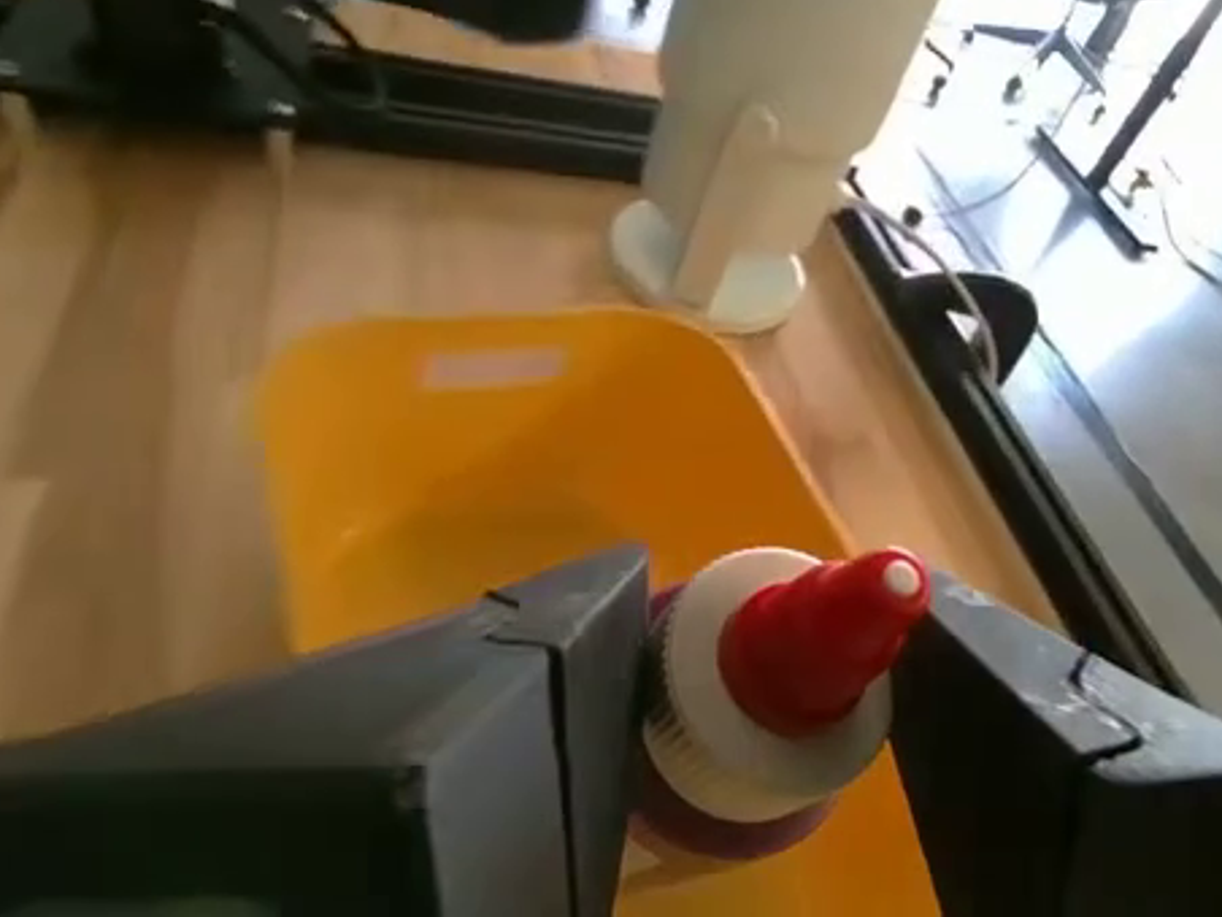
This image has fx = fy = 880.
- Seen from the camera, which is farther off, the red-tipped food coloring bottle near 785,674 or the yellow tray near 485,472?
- The yellow tray.
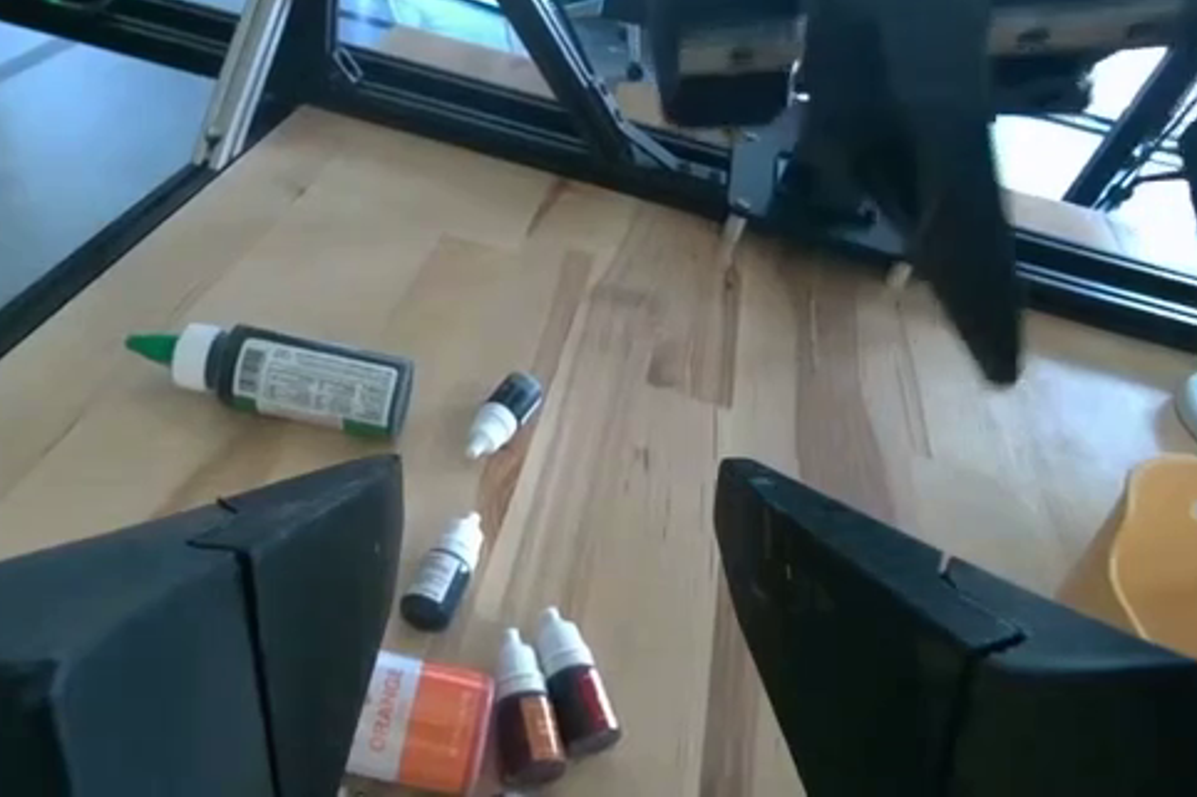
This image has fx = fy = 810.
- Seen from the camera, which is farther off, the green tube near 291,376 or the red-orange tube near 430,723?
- The green tube.
